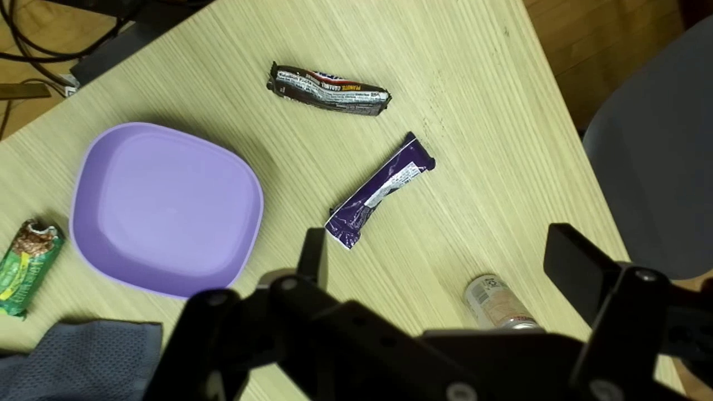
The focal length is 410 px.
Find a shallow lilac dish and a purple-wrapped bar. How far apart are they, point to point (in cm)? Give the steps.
Shallow lilac dish: at (167, 208), depth ~ 45.4 cm
Purple-wrapped bar: at (380, 190), depth ~ 44.7 cm
Offset in the image plane ~ 23.9 cm
Depth offset = 45.4 - 44.7 = 0.7 cm
Total distance = sqrt(offset in the image plane**2 + depth offset**2) = sqrt(23.9**2 + 0.7**2) = 23.9 cm
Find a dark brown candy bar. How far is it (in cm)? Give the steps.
Location: (329, 91)
Opposite edges: (269, 77), (387, 106)
Span in pixels = sqrt((387 - 269)**2 + (106 - 77)**2) = 122 px
Actual span ~ 12.2 cm
Depth = focal length * actual span / span in pixels = 410 * 12.2 / 122 = 41.0 cm
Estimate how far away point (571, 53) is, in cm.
119.9
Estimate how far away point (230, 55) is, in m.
0.415
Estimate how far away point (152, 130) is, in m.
0.413
